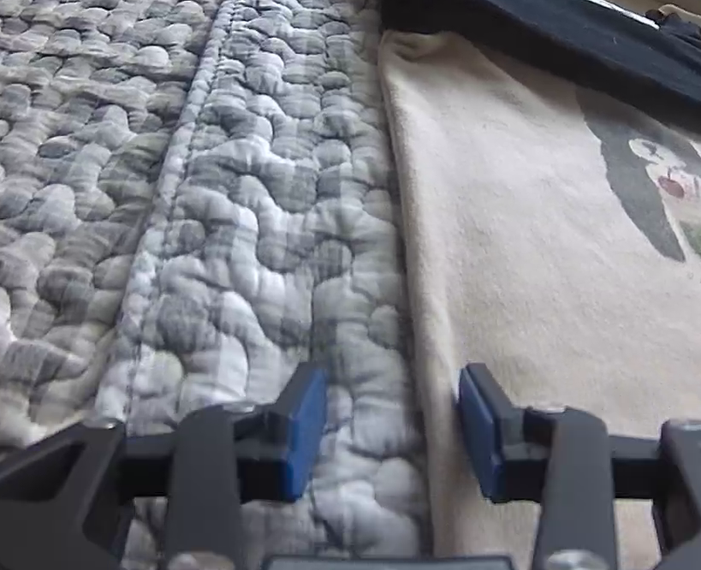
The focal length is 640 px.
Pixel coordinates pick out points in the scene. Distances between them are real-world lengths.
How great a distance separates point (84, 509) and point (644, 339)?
0.609ft

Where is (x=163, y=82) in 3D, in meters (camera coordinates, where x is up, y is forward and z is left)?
(0.085, 0.257, 0.081)

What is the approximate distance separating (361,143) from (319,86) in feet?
0.139

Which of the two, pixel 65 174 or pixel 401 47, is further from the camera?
pixel 401 47

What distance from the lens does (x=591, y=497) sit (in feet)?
0.246

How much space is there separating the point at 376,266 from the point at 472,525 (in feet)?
0.278

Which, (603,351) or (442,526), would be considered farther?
(603,351)

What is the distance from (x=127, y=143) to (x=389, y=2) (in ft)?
0.437

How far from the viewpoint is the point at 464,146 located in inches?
9.33

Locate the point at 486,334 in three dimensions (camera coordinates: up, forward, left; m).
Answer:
(-0.015, 0.183, -0.039)

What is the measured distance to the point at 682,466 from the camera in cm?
8.0

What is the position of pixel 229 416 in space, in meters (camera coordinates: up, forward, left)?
(-0.021, 0.102, 0.020)

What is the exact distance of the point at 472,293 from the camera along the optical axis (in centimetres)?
19.1

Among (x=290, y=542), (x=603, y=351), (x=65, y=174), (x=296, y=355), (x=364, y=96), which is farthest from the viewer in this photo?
(x=364, y=96)

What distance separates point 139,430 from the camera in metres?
0.148

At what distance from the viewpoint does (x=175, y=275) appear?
0.182 meters

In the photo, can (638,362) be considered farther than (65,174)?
No

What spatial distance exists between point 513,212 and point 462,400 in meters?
0.101

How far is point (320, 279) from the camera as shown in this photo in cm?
19.0

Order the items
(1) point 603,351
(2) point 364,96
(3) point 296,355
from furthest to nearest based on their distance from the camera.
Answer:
(2) point 364,96
(1) point 603,351
(3) point 296,355

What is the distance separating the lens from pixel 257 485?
3.92 inches

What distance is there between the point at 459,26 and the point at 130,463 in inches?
10.01

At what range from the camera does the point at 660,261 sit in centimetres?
23.2
